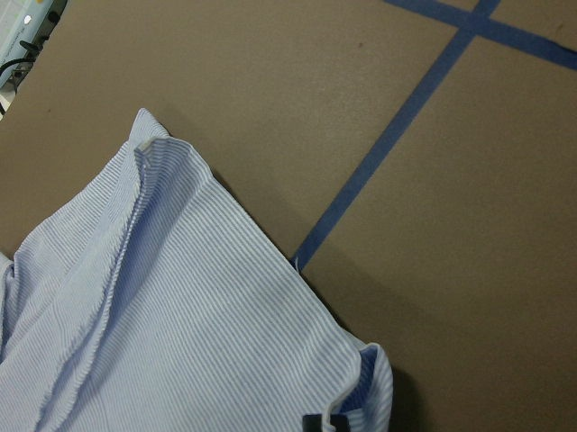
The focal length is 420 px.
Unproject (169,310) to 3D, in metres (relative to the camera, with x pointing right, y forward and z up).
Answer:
(-0.077, 0.266, -0.062)

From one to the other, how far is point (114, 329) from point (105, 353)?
0.66 inches

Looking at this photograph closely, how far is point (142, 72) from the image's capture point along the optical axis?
349 mm

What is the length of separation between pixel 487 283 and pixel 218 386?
149 mm

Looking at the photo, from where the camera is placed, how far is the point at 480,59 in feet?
0.686

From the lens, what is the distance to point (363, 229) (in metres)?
0.218

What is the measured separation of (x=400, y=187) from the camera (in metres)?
0.213

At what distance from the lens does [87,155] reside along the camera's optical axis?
35.9 cm

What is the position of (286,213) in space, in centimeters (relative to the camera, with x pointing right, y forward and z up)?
(-0.2, 24.5, 0.1)

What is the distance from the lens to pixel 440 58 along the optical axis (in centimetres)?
22.0

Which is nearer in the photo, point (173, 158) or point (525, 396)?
point (525, 396)

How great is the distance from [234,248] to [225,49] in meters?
0.153

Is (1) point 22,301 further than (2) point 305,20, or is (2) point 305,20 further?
(1) point 22,301

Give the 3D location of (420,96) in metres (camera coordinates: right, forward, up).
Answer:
(0.069, 0.220, 0.062)

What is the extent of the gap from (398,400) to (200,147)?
0.664 feet

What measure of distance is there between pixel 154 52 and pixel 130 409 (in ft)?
0.893

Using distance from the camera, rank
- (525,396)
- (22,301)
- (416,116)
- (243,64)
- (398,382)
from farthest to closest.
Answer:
(22,301) > (243,64) > (416,116) > (398,382) > (525,396)

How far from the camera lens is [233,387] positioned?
0.224 m

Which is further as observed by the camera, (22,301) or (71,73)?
(71,73)

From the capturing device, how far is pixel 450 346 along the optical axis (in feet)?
0.606

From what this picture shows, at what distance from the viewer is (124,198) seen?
313 mm

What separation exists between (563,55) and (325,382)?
188mm

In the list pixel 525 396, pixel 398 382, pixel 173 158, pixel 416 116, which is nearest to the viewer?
pixel 525 396
